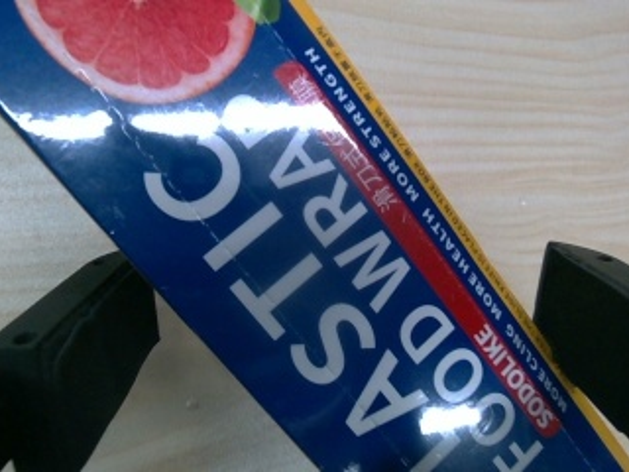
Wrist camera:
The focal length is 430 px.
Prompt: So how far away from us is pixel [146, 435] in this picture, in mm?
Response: 110 millimeters

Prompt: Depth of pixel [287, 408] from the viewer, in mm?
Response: 65 millimeters

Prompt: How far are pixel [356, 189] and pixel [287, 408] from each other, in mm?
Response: 35 millimeters

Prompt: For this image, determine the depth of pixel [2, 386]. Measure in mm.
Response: 54 millimeters

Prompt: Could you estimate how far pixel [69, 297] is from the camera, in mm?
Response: 67 millimeters

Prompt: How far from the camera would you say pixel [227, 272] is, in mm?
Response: 61 millimeters

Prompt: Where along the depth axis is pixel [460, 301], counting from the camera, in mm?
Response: 73 millimeters

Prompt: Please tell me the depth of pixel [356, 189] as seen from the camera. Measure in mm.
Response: 67 millimeters

